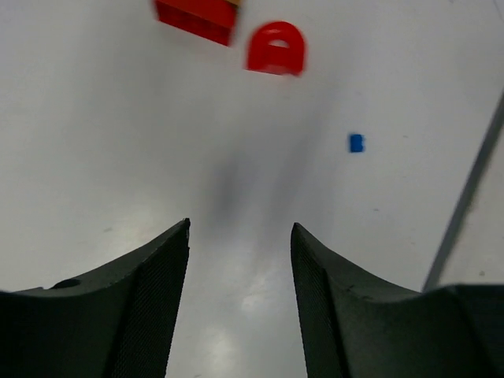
- Always grabbing the leftmost remaining item in view, which of the tiny blue lego @ (356, 139) or the red lego @ (209, 19) gets picked second?
- the tiny blue lego
- Scanning the photo from top to bottom, do you reach the red lego @ (209, 19) after the tiny blue lego @ (356, 139)?
- no
- Suppose you tipped the photo onto its side so its top edge faced right. Which of the tiny blue lego @ (356, 139) or the red lego @ (209, 19) would sit nearer the right edge?
- the red lego
- If the aim is to nudge the red lego @ (209, 19) so it ends up further from the tiny blue lego @ (356, 139), should the gripper contact the red lego @ (209, 19) on its right or left side from the camera's perspective?
- right
